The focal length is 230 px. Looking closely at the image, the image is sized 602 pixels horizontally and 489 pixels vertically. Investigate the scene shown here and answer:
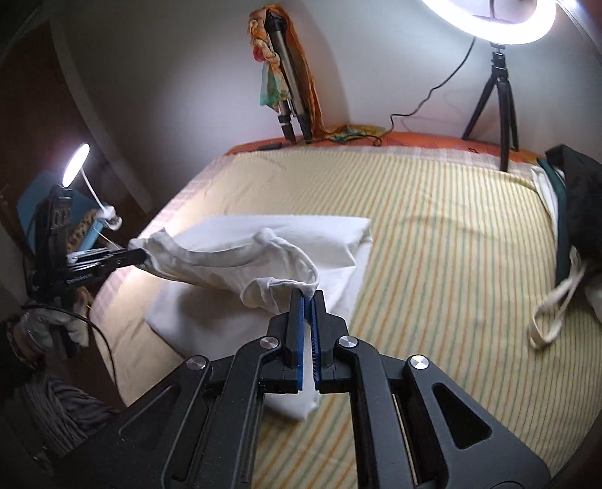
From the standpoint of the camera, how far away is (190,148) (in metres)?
0.796

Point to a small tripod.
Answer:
[504, 113]

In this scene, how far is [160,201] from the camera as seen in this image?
4.477ft

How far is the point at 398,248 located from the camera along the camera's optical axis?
0.773 ft

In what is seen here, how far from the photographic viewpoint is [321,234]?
0.240 metres

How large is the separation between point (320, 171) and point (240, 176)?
0.193 m

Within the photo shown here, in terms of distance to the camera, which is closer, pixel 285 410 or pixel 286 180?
pixel 285 410

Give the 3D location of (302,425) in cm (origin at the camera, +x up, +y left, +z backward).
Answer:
(-14.5, -0.1, -14.0)

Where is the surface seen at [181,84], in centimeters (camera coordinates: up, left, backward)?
(51.6, 39.5, -56.0)

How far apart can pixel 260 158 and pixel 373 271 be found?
410mm

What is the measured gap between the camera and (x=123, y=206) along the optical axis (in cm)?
133.1

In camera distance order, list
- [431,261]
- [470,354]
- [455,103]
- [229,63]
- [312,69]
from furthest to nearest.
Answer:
[229,63] → [312,69] → [455,103] → [431,261] → [470,354]

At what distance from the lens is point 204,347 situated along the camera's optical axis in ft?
0.659

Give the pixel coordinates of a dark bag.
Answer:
(579, 196)

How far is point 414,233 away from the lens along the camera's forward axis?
0.242 meters

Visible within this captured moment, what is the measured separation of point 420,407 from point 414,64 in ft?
1.592

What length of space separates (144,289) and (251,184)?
0.288 metres

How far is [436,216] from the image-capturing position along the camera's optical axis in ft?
0.810

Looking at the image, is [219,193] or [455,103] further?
[219,193]
